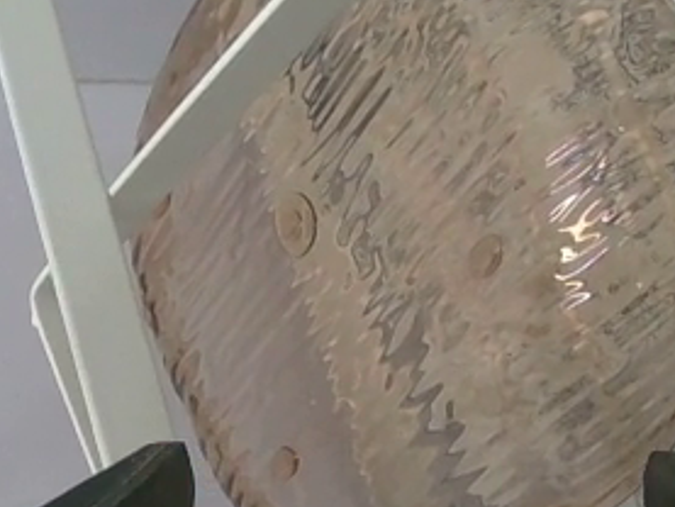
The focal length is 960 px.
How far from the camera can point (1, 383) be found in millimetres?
261

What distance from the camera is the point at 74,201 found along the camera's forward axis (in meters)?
0.191

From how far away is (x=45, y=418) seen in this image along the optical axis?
26.2 centimetres

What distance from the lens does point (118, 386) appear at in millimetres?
178

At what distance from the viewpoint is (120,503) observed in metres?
0.118

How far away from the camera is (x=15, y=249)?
28.0 cm

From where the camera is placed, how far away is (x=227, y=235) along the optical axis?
0.219 meters

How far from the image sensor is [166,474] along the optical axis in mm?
138

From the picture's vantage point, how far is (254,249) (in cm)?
21.5
